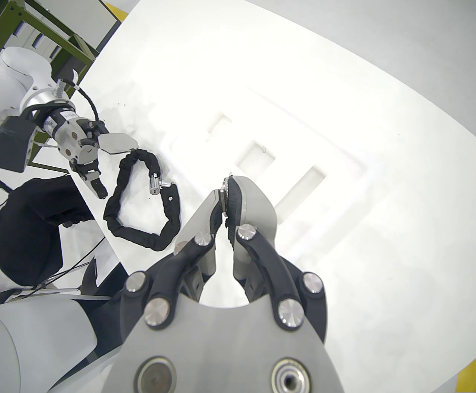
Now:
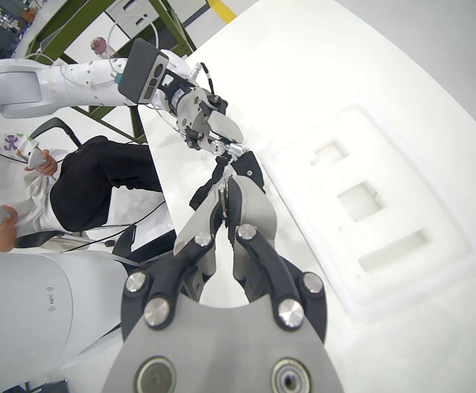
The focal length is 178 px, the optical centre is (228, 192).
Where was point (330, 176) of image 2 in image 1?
[225, 147]
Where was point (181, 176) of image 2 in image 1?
hidden
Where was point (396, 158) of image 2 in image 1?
[275, 111]
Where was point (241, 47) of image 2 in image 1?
[130, 51]
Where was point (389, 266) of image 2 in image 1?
[295, 212]
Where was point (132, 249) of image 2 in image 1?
[97, 284]
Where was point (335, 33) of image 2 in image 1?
[208, 14]
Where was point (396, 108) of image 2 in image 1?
[272, 66]
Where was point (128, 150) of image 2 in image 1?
[55, 185]
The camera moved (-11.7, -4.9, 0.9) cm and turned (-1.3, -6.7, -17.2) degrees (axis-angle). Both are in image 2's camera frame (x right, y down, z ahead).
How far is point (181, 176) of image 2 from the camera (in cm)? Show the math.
In image 1: hidden, so can't triangulate
Depth ≈ 46.1 cm
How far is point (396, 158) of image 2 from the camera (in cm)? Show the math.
In image 1: (275, 111)
Lens distortion: too large to triangulate
Depth ≈ 24.7 cm
